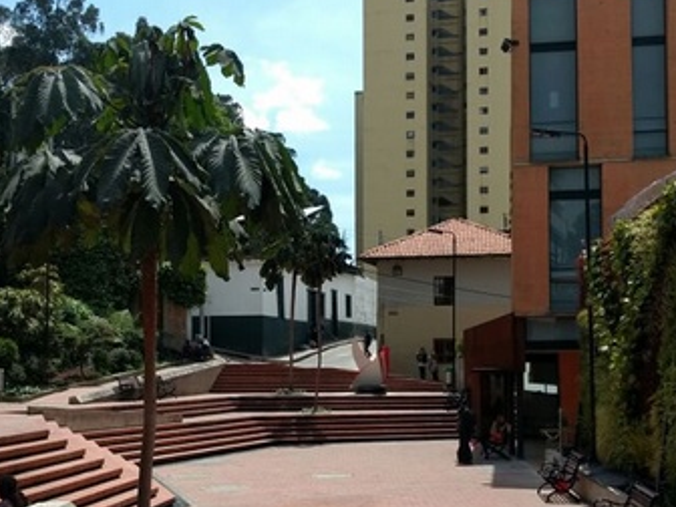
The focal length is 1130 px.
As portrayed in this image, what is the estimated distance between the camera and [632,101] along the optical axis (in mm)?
28850

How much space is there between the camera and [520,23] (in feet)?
95.2

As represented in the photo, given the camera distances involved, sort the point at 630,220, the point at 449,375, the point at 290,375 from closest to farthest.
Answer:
the point at 630,220, the point at 290,375, the point at 449,375

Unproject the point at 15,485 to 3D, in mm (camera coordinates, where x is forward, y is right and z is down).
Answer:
(10943, -3174, 2284)

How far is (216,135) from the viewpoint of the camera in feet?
34.2

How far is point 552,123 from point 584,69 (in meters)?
1.56

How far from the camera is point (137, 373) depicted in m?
38.5

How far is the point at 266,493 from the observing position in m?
19.9

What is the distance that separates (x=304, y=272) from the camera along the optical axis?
47.5 meters

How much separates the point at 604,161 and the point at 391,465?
943 cm

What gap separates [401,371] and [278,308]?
1044cm

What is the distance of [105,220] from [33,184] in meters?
0.74

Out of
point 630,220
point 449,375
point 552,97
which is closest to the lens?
point 630,220

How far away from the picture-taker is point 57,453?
18.3 m

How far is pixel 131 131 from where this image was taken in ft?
32.4

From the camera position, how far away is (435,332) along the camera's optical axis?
180ft

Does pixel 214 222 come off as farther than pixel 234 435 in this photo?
No

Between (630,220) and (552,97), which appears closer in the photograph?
(630,220)

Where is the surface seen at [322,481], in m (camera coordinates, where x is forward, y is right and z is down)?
(22.08, -0.30, 4.51)

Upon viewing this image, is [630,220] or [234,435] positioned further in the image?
[234,435]

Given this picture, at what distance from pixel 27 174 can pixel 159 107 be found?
1.47 metres

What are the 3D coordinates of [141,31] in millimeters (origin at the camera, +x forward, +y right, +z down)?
(11052, -1923, -2176)

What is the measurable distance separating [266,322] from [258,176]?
51.5m
